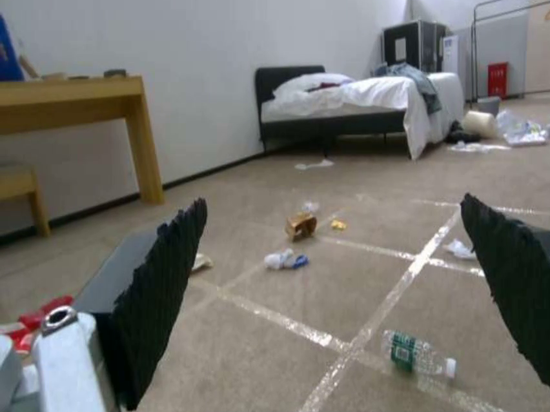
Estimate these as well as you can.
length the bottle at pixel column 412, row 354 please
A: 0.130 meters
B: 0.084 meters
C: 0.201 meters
C
